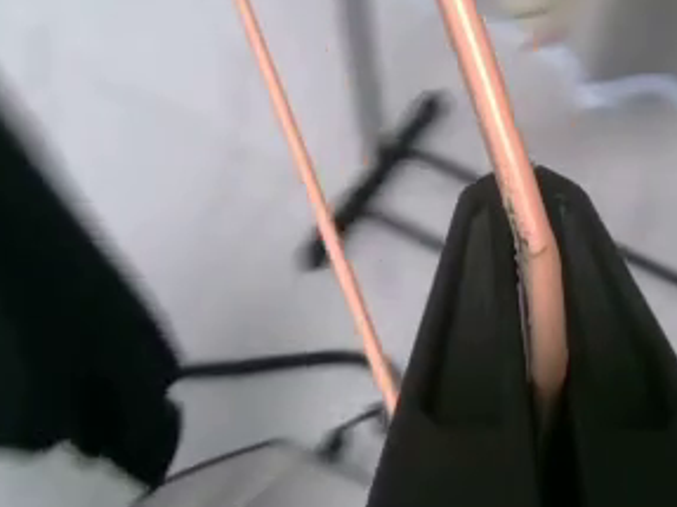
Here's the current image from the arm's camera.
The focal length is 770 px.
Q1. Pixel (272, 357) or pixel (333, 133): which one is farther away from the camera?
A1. That's pixel (333, 133).

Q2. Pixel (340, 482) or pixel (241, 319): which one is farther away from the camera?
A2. That's pixel (241, 319).

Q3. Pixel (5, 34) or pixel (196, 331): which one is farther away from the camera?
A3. That's pixel (5, 34).

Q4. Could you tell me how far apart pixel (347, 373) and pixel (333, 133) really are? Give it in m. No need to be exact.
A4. Roughly 0.4 m in a straight line.

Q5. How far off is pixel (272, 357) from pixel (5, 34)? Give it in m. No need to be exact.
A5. It comes to 0.9 m.

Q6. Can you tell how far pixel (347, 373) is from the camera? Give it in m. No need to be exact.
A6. Somewhere near 1.1 m.

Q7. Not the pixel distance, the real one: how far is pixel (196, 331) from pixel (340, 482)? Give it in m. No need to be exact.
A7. It comes to 0.4 m.

